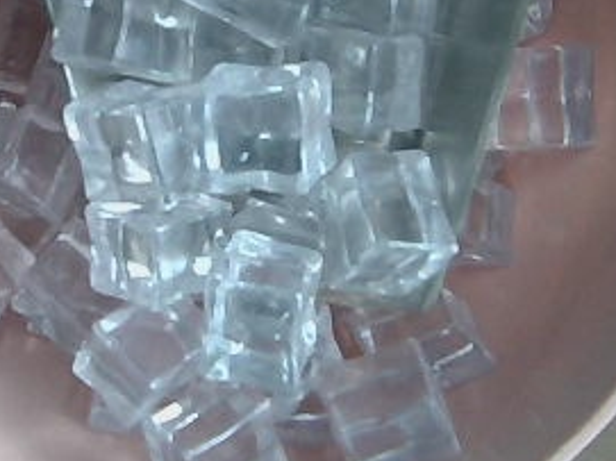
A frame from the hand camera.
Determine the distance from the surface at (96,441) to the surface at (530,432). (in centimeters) approximately 9.6 cm
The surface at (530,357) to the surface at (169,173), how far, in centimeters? approximately 9.2 cm
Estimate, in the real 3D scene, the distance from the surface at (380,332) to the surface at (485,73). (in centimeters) approximately 6.8 cm
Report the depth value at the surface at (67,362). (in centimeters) approximately 25.9 cm
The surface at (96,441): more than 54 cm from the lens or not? no
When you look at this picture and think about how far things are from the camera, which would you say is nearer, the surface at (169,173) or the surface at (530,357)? the surface at (169,173)
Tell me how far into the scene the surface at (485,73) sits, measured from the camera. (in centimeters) approximately 20.7 cm
